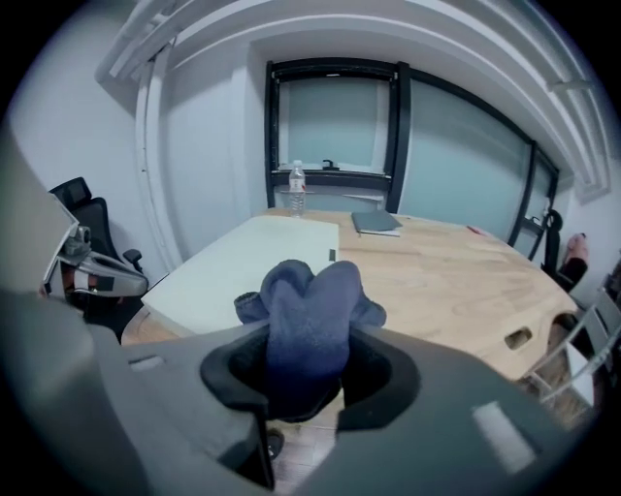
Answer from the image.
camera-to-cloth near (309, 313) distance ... 8.7 centimetres.
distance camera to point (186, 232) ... 106.0 centimetres.
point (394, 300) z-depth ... 22.1 centimetres.
